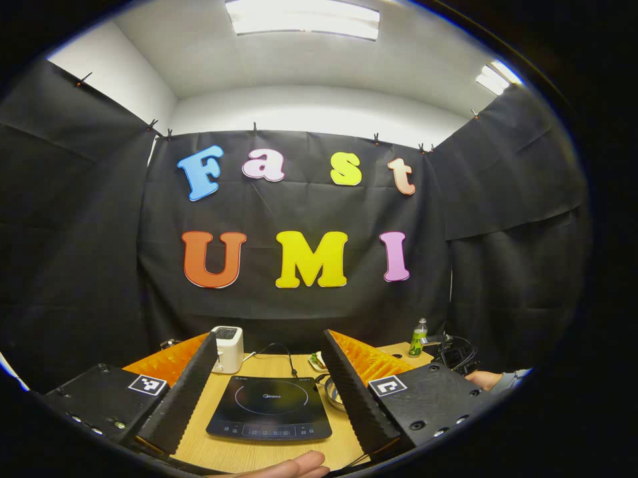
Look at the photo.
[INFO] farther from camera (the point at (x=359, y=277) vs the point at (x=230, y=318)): the point at (x=359, y=277)
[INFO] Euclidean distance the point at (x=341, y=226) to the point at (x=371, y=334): 0.69 meters
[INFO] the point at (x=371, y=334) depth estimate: 1.04 meters
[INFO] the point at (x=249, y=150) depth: 1.06 meters
